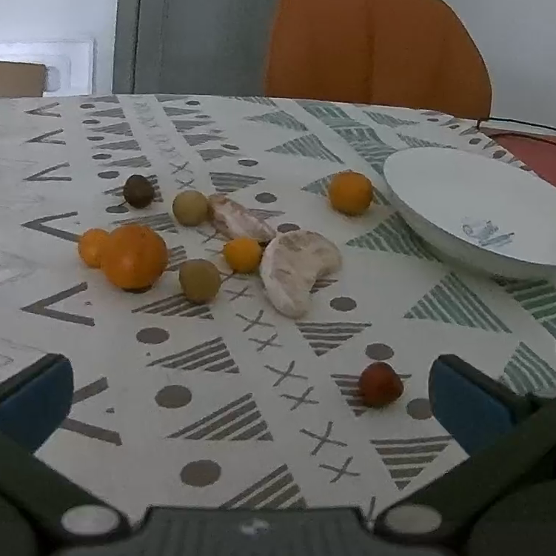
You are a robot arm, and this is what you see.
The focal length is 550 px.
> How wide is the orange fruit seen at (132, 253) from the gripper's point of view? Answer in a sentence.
That'd be about 1.6 in.
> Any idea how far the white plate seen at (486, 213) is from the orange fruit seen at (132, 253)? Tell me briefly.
Best guess: 13.6 in.
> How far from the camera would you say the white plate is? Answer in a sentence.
The depth is 19.7 in.
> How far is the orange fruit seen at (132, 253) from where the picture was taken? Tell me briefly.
Depth: 13.1 in.
